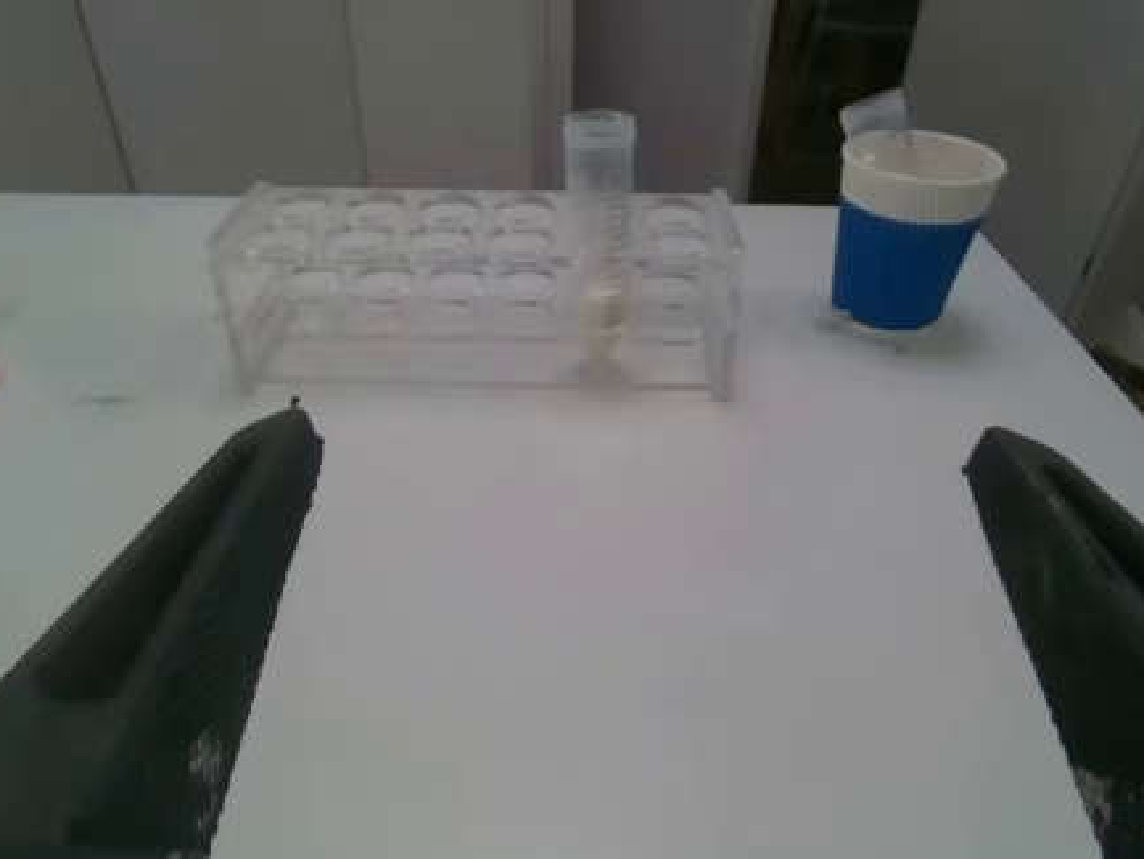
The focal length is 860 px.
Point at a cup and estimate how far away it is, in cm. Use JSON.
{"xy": [923, 175], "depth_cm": 43.1}
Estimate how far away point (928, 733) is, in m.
0.27
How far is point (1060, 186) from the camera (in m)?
1.46
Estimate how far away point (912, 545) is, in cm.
33.9
